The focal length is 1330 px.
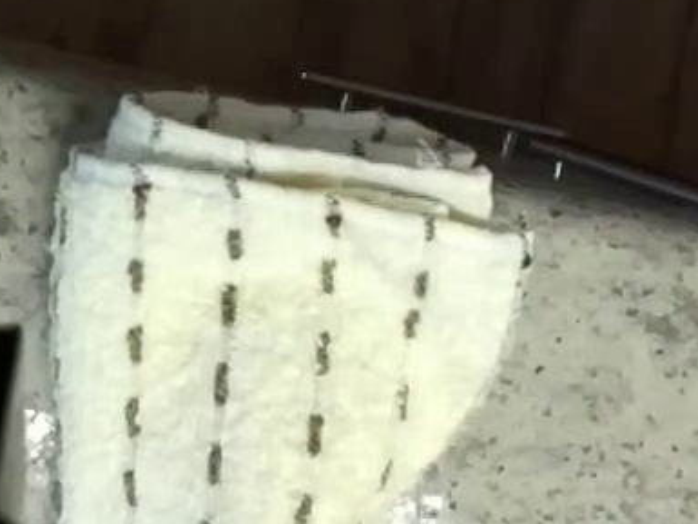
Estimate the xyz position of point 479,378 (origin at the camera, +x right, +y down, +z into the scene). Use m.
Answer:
(0.029, 0.027, 0.316)

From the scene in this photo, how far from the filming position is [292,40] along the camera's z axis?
1.160 metres

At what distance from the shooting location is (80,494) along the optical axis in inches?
12.33

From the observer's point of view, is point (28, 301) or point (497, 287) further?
point (28, 301)

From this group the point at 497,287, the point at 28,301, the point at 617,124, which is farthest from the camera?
the point at 617,124

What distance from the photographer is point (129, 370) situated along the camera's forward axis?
298 mm

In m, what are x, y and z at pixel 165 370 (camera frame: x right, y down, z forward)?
(-0.042, 0.025, 0.298)

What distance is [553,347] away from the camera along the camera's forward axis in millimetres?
359

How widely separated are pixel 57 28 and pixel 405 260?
89.5 cm

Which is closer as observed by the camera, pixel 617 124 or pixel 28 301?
pixel 28 301

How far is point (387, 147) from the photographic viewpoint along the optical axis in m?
0.298

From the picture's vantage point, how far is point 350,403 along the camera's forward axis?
1.007ft

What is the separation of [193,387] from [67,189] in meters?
0.053

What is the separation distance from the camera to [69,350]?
0.978 feet

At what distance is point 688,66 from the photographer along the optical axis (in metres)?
1.232

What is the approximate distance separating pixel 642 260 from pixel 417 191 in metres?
0.094

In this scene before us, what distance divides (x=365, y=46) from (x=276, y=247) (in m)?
0.907

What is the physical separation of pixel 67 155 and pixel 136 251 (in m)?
0.047

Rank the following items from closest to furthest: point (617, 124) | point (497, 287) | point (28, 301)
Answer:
point (497, 287) < point (28, 301) < point (617, 124)

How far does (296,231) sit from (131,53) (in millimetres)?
888

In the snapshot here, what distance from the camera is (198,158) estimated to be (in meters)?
0.283

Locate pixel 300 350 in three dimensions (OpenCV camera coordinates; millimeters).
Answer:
(-12, 20, 298)
